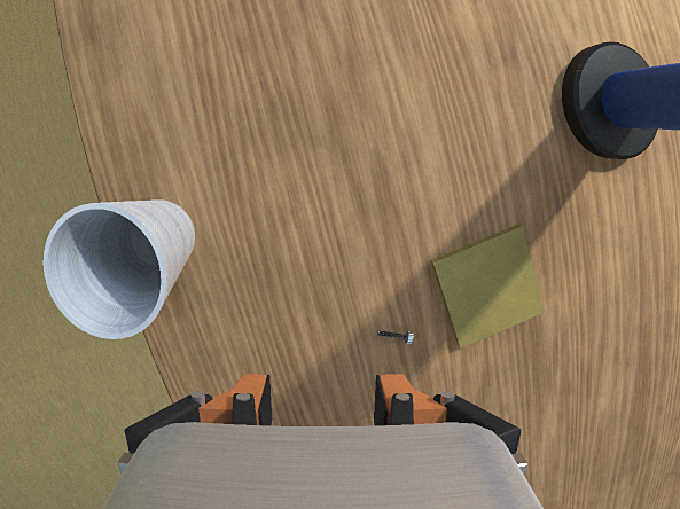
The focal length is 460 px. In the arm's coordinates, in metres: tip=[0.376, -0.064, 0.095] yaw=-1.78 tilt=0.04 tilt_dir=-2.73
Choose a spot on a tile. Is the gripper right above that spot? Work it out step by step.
Tile: pixel (489, 286)
Spot straight below the gripper: (317, 276)
Gap right in the image ≈ 0.124 m
Gap up in the image ≈ -0.007 m
Image right, in the arm's axes = (cos(yaw), sin(yaw)) = (cos(-1.78), sin(-1.78)) = (-0.208, -0.978)
Image up, in the arm's axes = (-sin(yaw), cos(yaw)) = (0.978, -0.208)
Move = gap right × image right + gap up × image up = 0.124 × (-0.208, -0.978) + (-0.007) × (0.978, -0.208) = (-0.033, -0.120) m
Goal = tip + move = (0.376, -0.064) + (-0.033, -0.120) = (0.343, -0.184) m
Distance to move = √((-0.033)² + (-0.120)²) = 0.124 m
Lined up (within 0.02 m)? 0.124 ≥ 0.02, so no
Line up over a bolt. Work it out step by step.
Bolt: pixel (406, 337)
Spot straight below the gripper: (317, 276)
Gap right in the image ≈ 0.064 m
Gap up in the image ≈ -0.046 m
Image right, in the arm's axes = (cos(yaw), sin(yaw)) = (cos(-1.78), sin(-1.78)) = (-0.208, -0.978)
Image up, in the arm's axes = (-sin(yaw), cos(yaw)) = (0.978, -0.208)
Move = gap right × image right + gap up × image up = 0.064 × (-0.208, -0.978) + (-0.046) × (0.978, -0.208) = (-0.058, -0.053) m
Goal = tip + move = (0.376, -0.064) + (-0.058, -0.053) = (0.318, -0.117) m
Distance to move = √((-0.058)² + (-0.053)²) = 0.079 m
Lined up already (within 0.02 m)? 0.079 ≥ 0.02, so no
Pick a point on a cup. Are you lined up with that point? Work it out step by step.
Cup: pixel (116, 264)
Spot straight below the gripper: (317, 276)
Gap right in the image ≈ -0.135 m
Gap up in the image ≈ 0.018 m
Image right, in the arm's axes = (cos(yaw), sin(yaw)) = (cos(-1.78), sin(-1.78)) = (-0.208, -0.978)
Image up, in the arm's axes = (-sin(yaw), cos(yaw)) = (0.978, -0.208)
Move = gap right × image right + gap up × image up = -0.135 × (-0.208, -0.978) + 0.018 × (0.978, -0.208) = (0.046, 0.128) m
Goal = tip + move = (0.376, -0.064) + (0.046, 0.128) = (0.422, 0.064) m
Distance to move = √(0.046² + 0.128²) = 0.136 m
Lined up (within 0.02 m)? 0.136 ≥ 0.02, so no
